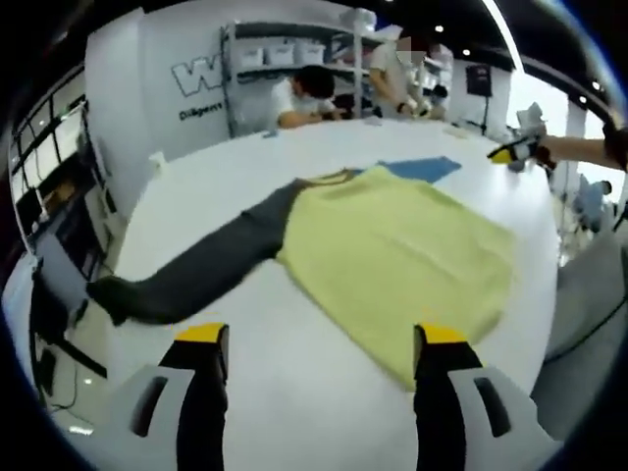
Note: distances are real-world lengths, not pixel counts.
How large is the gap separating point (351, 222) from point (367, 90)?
3344 millimetres

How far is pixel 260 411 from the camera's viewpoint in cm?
12.3

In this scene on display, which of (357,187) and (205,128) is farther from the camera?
(205,128)

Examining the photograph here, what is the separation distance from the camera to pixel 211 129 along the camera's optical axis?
205.0 centimetres

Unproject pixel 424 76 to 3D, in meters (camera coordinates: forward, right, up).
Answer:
(2.553, 1.897, 2.859)

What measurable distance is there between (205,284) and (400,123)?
1.435 m

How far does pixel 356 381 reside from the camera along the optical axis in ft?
0.478

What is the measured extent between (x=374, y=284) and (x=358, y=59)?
2.783m

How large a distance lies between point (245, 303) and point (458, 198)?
456 millimetres

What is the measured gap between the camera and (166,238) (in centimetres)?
30.0

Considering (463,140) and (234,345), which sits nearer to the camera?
(234,345)

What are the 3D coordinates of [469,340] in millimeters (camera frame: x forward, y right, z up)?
(157, 160, -111)

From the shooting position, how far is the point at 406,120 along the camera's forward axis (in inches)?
53.11

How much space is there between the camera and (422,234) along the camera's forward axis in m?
0.291

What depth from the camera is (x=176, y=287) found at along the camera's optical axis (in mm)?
209

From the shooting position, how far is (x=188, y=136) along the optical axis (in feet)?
6.327

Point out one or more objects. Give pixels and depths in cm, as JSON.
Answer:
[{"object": "blue sleeve", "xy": [424, 167], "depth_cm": 52.0}, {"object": "white round table", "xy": [294, 393], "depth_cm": 13.8}, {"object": "dark grey sleeve", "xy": [196, 274], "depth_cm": 23.1}]

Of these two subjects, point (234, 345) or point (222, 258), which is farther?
point (222, 258)
